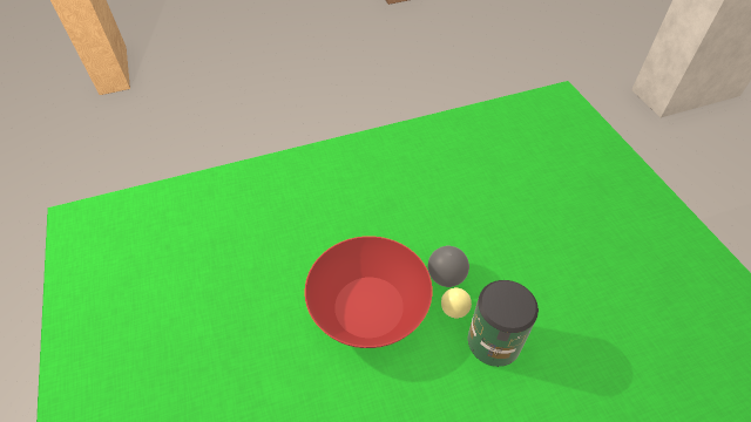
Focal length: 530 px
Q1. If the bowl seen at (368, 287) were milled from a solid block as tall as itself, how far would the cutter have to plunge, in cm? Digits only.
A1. 5.3

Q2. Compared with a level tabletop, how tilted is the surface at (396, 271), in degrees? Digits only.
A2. 50

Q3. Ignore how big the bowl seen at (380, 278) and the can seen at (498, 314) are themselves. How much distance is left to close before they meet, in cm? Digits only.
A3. 5.8

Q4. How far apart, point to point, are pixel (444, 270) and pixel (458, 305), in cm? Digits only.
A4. 5.4

